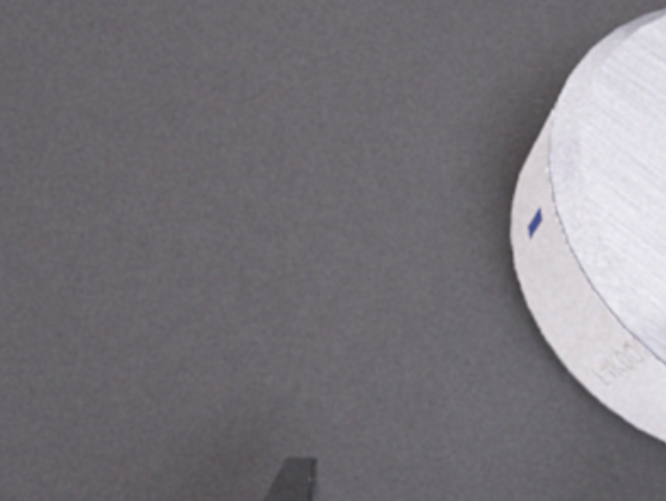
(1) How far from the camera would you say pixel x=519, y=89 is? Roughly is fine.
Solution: ~17 cm
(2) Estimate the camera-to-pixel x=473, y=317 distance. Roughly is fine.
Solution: ~15 cm
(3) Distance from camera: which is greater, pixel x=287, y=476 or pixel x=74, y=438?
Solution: pixel x=74, y=438
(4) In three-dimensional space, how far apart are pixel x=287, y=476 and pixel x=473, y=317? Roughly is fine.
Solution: ~6 cm
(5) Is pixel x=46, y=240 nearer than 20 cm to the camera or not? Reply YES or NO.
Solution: YES
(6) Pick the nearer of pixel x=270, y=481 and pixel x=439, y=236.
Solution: pixel x=270, y=481
